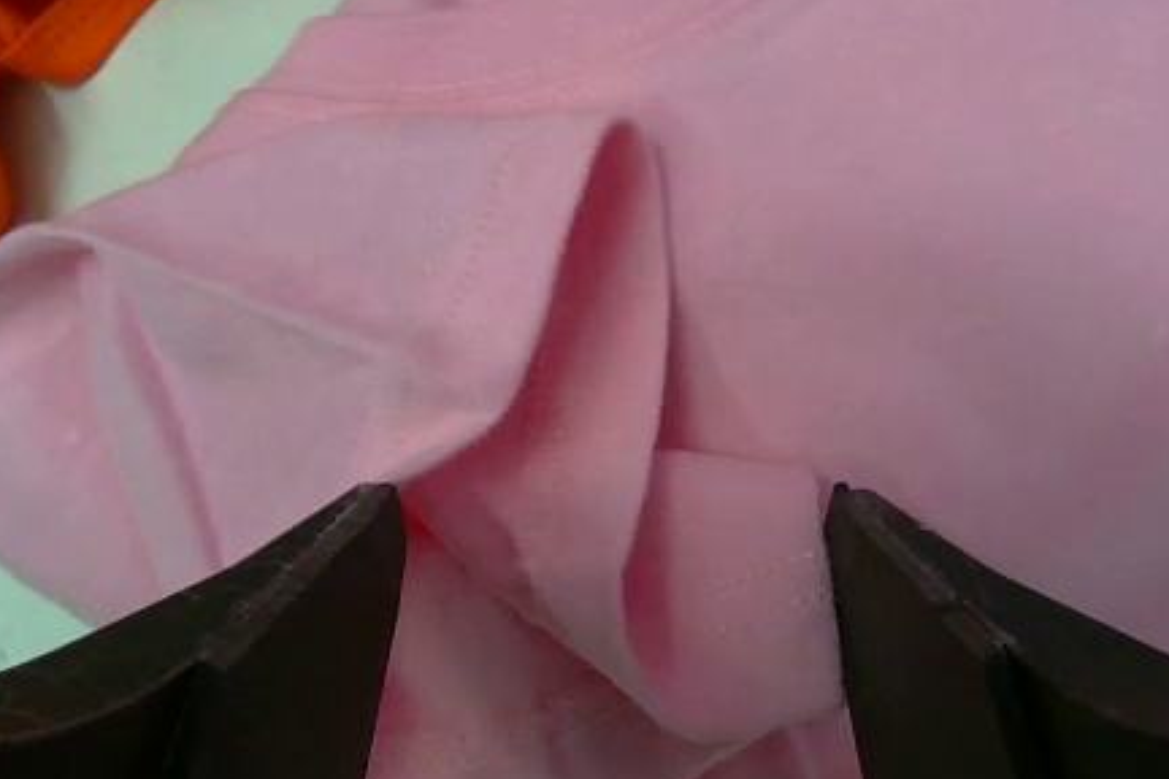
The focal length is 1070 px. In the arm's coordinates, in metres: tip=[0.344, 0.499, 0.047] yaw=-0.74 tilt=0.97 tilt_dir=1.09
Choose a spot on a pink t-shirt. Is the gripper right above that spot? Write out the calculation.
Pink t-shirt: at (642, 499)
Spot straight below the gripper: (613, 506)
Error right in the picture ~ 0.001 m
Error up in the picture ~ 0.000 m
Picture right, in the arm's axes = (cos(yaw), sin(yaw)) = (cos(-0.74), sin(-0.74)) = (0.738, -0.674)
Picture up, in the arm's axes = (-sin(yaw), cos(yaw)) = (0.674, 0.738)
Move = error right * picture right + error up * picture up = 0.001 * (0.738, -0.674) + 0.000 * (0.674, 0.738) = (0.001, -0.001) m
New position = tip + move = (0.344, 0.499) + (0.001, -0.001) = (0.345, 0.498) m
Length of the move = sqrt(0.001**2 + (-0.001)**2) = 0.001 m
Lined up (within 0.02 m)? 0.001 < 0.02, so yes
